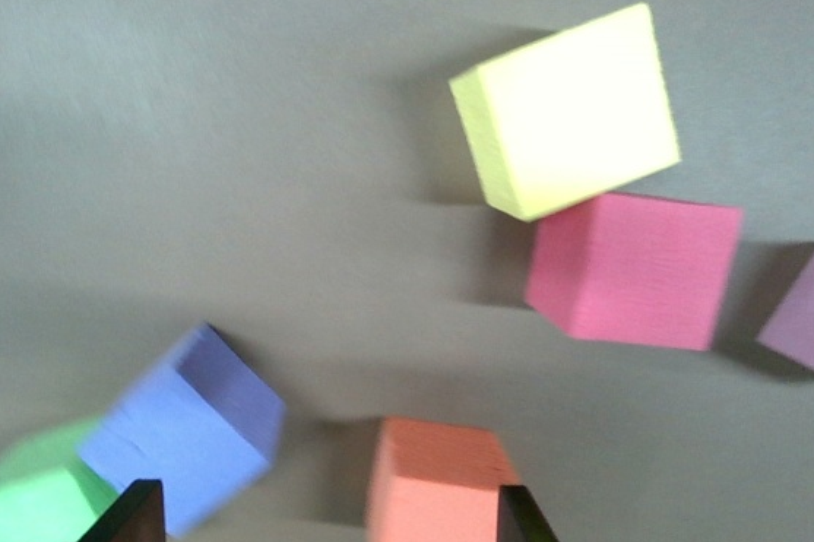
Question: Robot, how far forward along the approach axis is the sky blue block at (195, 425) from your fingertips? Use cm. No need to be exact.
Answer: The sky blue block at (195, 425) is 7 cm ahead.

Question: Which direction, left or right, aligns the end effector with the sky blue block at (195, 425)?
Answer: The answer is left.

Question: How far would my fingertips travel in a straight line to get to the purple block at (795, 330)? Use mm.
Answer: Close to 258 mm.

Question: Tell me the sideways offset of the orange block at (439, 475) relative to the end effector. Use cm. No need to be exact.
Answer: Should be 4 cm right.

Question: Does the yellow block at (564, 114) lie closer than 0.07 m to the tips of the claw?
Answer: no

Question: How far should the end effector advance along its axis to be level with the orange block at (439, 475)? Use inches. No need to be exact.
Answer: It's 4 in.

